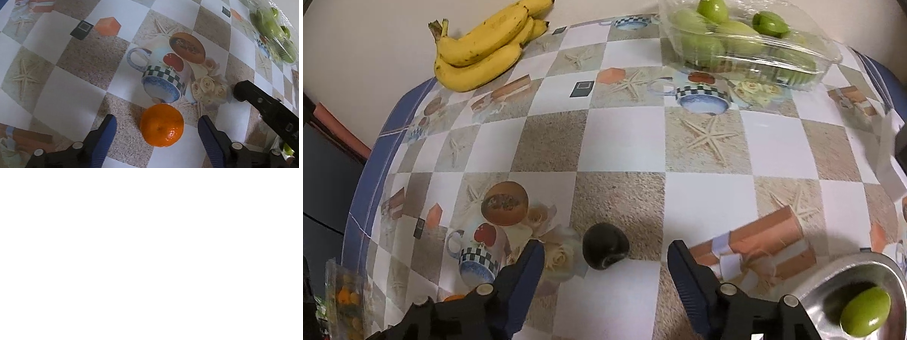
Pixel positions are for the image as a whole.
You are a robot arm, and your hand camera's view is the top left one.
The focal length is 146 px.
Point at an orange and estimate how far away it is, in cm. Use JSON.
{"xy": [162, 125], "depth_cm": 11.5}
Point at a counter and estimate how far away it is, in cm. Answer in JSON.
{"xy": [66, 105], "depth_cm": 12.4}
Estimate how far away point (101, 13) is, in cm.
16.0
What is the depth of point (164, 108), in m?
0.12
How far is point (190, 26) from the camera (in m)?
0.19
